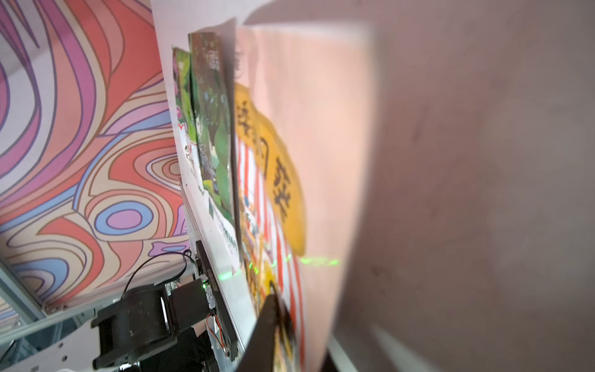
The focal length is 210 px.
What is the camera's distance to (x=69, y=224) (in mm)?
483

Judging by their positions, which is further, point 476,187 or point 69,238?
point 69,238

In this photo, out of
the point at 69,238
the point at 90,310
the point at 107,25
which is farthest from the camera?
the point at 90,310

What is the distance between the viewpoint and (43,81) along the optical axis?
0.366m

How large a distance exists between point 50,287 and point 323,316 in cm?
77.8

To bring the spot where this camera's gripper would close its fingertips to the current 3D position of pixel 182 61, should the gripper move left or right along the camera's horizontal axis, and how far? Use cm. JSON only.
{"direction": "left", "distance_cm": 11.1}

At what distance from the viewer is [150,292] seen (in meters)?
0.321

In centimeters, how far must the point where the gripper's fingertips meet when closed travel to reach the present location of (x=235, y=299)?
17.9

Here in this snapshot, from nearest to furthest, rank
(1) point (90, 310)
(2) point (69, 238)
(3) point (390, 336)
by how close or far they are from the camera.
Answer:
(3) point (390, 336) → (2) point (69, 238) → (1) point (90, 310)

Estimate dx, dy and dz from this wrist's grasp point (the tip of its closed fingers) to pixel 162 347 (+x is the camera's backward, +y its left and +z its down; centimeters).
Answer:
(-21.3, 18.5, 17.3)

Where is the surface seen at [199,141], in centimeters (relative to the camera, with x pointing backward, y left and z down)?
(-22.6, 9.5, -4.5)

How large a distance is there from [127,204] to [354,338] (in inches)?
24.72

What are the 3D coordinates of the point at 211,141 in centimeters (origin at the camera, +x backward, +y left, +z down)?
(-17.2, 6.3, -3.4)

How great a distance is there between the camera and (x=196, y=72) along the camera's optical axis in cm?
17.2

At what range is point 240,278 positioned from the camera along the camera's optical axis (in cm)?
19.7

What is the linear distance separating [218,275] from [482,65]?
1.193ft

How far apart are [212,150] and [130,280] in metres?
0.658

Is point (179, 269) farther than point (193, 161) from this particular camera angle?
Yes

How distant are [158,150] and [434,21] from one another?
1.934ft

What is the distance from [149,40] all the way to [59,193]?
360 millimetres

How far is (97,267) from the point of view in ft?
1.844

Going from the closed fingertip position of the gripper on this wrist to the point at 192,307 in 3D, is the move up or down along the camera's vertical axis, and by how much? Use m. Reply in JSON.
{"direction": "down", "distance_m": 0.137}

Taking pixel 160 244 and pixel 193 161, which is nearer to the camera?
pixel 193 161

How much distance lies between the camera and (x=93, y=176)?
0.467 meters

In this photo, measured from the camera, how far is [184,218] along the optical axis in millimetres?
629

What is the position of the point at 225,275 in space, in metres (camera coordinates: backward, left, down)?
(-0.272, 0.081, 0.109)

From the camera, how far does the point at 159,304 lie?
12.50 inches
